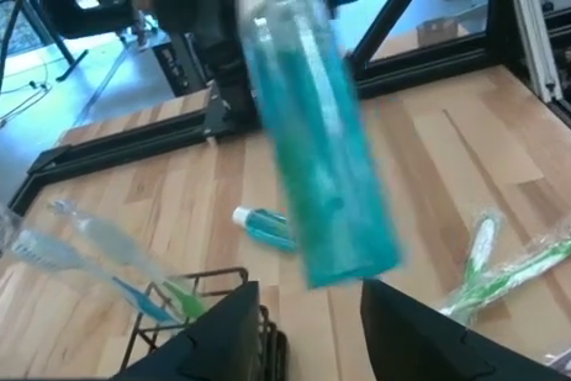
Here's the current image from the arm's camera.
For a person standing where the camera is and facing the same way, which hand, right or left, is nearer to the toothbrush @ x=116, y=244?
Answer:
left
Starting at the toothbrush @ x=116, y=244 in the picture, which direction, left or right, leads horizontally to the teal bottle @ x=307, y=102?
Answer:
right
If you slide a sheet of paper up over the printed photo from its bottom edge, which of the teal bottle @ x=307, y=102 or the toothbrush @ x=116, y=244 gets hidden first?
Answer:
the toothbrush
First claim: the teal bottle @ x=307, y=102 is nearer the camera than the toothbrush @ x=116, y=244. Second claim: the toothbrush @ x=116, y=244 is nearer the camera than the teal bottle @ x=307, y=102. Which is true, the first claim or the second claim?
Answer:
the first claim
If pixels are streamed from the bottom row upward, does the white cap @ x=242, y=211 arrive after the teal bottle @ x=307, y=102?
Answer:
no
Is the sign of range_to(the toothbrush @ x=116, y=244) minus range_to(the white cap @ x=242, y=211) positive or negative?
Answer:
negative
